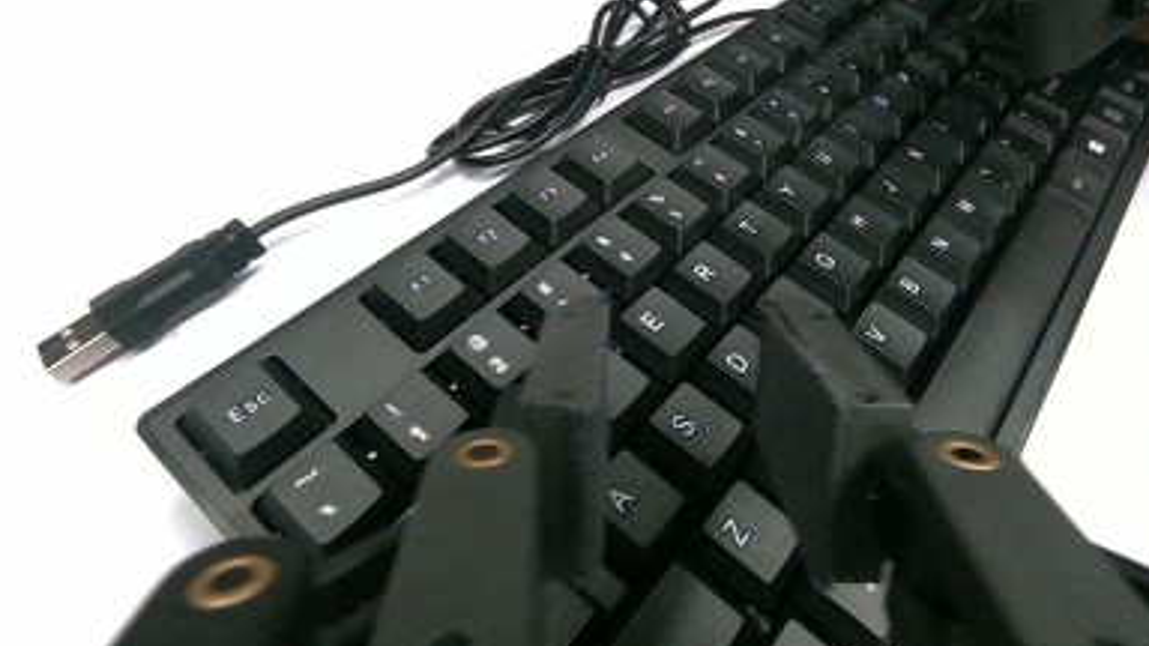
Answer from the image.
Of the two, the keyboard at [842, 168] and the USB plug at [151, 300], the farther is the keyboard.
